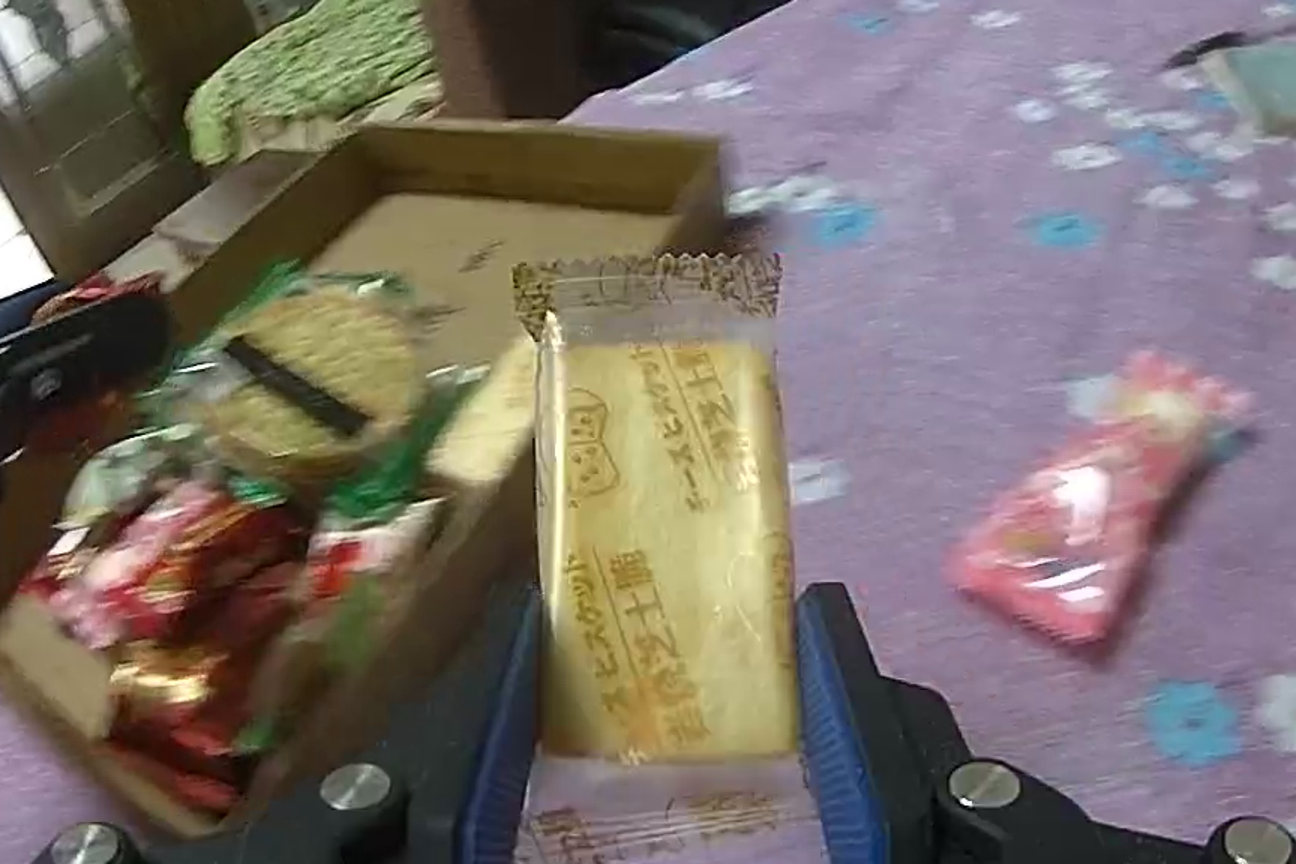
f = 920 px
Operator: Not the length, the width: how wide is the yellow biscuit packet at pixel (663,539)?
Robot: About 3.5 centimeters, judging by the image.
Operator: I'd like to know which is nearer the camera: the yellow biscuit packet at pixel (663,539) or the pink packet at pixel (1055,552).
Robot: The yellow biscuit packet sits closer.
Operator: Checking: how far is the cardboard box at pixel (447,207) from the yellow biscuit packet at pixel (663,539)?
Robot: My estimate is 32.9 centimeters.
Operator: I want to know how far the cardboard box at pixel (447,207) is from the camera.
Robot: Around 42.1 centimeters.
